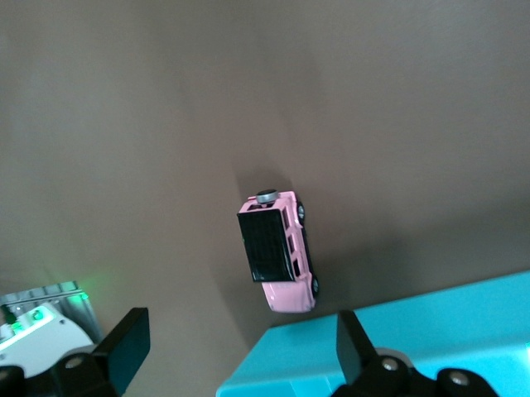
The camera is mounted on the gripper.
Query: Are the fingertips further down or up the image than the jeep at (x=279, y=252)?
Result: Down.
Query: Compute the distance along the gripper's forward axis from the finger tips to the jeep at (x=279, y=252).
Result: Approximately 0.126 m.
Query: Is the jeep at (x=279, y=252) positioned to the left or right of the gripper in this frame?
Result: right
